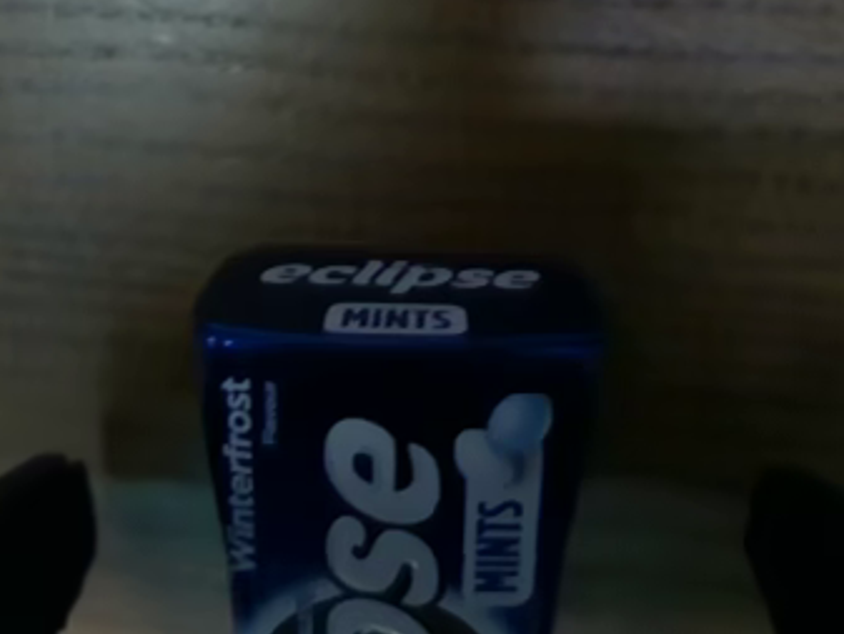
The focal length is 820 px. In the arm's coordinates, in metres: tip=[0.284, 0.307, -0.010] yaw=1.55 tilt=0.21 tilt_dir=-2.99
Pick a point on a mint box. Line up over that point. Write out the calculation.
Mint box: pixel (396, 429)
Where the gripper would land: (431, 462)
Gap right in the picture ~ -0.003 m
Gap up in the picture ~ 0.018 m
Picture right, in the arm's axes = (cos(yaw), sin(yaw)) = (cos(1.55), sin(1.55)) = (0.021, 1.000)
Picture up, in the arm's axes = (-sin(yaw), cos(yaw)) = (-1.000, 0.021)
Move = gap right * picture right + gap up * picture up = -0.003 * (0.021, 1.000) + 0.018 * (-1.000, 0.021) = (-0.018, -0.003) m
Target = tip + move = (0.284, 0.307) + (-0.018, -0.003) = (0.266, 0.304) m
Distance to move = sqrt((-0.018)**2 + (-0.003)**2) = 0.018 m
Lined up already (within 0.02 m)? 0.018 < 0.02, so yes
